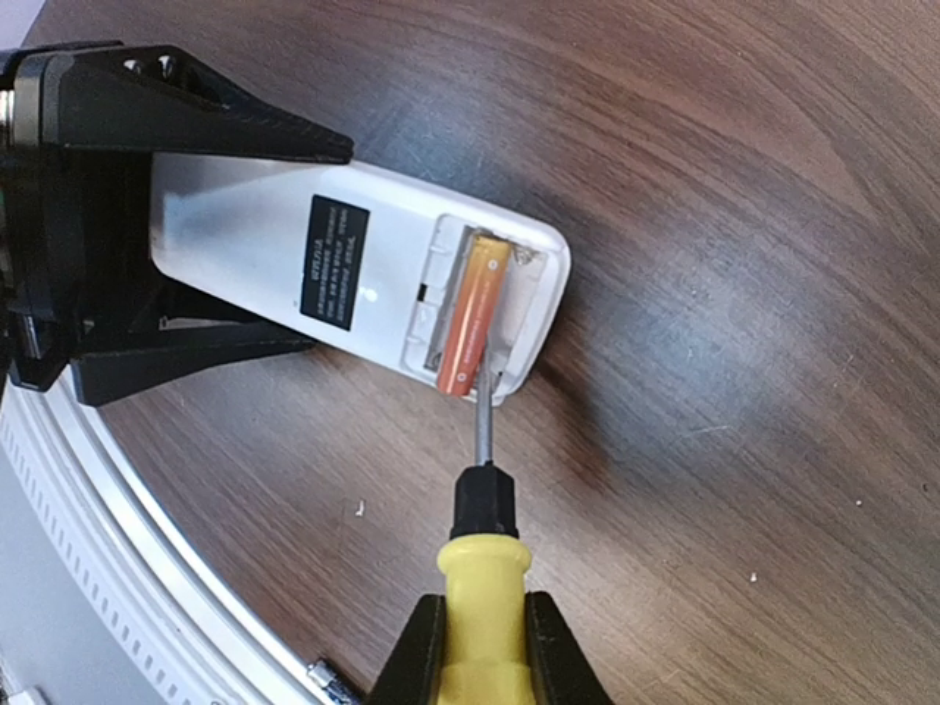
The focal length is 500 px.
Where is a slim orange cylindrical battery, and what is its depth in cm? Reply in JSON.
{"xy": [488, 260], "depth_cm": 12.0}
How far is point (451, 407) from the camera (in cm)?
15.9
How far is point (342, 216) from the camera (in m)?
0.12
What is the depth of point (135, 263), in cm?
14.1
